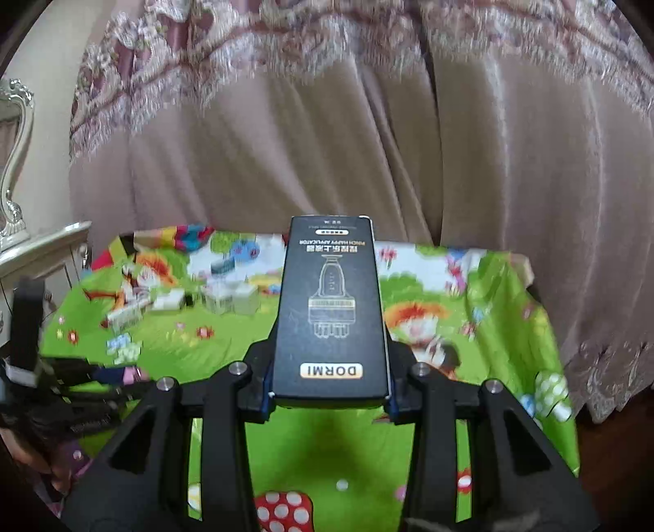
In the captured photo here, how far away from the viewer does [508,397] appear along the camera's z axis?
0.055m

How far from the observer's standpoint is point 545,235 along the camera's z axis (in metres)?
0.394

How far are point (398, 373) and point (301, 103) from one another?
1.853 ft

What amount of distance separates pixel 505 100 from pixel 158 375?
0.768 metres

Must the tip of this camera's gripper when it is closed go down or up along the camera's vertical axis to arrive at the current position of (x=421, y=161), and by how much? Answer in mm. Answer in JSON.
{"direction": "up", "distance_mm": 241}

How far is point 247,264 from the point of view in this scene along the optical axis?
66.2 centimetres

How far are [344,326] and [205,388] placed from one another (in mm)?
53

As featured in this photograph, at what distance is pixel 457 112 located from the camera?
15.28 inches

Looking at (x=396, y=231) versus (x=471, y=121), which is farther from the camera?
(x=396, y=231)

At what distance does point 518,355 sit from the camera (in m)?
0.233

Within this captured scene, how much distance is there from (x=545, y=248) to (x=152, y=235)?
954 mm

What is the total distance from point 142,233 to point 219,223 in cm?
25.6

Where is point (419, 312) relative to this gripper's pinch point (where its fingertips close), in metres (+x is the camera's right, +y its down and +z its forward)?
(0.153, 0.061, 0.276)

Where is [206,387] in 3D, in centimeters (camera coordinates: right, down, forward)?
(-4.2, 4.4, 6.9)

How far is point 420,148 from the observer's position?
0.478 meters

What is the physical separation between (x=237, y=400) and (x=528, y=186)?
0.588 meters

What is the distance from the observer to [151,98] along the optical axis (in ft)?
1.665

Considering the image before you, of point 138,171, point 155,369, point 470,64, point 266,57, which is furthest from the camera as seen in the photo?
point 138,171

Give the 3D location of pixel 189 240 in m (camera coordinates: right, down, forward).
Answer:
(-0.418, -0.047, 0.661)

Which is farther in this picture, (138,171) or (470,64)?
(138,171)

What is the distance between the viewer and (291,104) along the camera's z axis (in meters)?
0.496

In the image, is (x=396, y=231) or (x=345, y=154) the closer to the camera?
(x=345, y=154)

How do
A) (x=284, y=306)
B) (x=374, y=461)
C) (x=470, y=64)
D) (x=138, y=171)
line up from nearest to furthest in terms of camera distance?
(x=284, y=306), (x=374, y=461), (x=470, y=64), (x=138, y=171)

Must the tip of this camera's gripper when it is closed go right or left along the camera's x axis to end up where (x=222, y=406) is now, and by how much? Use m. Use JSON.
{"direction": "left", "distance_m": 0.032}

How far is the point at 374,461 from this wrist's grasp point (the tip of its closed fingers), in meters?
0.157

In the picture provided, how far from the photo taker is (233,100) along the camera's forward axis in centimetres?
50.2

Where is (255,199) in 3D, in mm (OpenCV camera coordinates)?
(-197, -147, 631)
